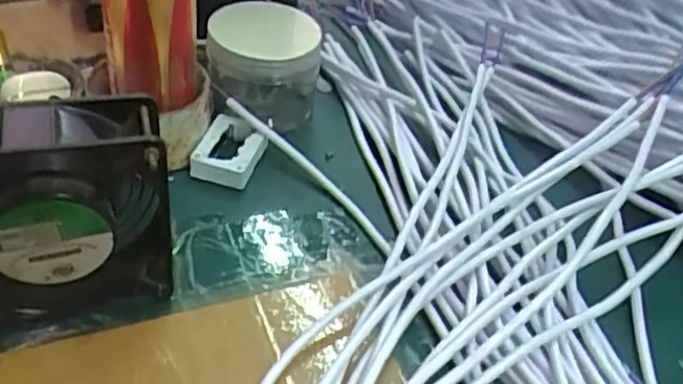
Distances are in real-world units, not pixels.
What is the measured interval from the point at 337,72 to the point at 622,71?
0.216m

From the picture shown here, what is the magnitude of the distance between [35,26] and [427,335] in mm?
397

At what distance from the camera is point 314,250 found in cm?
45.0

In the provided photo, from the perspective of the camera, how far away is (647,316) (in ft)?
1.342

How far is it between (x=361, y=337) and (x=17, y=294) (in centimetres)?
18.5

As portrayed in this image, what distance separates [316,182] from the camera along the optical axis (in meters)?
0.489

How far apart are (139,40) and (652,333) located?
0.346m

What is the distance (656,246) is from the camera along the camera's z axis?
0.430 m

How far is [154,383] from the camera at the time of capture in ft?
1.184

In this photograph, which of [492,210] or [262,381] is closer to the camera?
[262,381]

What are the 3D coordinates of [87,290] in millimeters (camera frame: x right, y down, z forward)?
(-138, 53, 382)

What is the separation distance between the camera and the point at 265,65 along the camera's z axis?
0.482 metres

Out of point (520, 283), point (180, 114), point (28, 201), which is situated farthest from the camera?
point (180, 114)

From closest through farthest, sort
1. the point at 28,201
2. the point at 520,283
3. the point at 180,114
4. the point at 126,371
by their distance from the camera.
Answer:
the point at 28,201, the point at 126,371, the point at 520,283, the point at 180,114

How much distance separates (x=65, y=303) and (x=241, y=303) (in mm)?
96

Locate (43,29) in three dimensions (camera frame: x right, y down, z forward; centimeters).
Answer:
(-23.9, -13.0, 56.3)

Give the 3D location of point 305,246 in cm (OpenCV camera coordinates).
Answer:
(-2.3, 3.5, 44.8)

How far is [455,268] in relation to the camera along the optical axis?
41.9 cm

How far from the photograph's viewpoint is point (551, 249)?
42.2cm

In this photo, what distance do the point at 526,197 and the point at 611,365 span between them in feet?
0.370

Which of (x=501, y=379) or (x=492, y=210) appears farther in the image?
(x=492, y=210)

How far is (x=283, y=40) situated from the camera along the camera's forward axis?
53.2 centimetres

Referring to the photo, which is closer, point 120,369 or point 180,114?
point 120,369
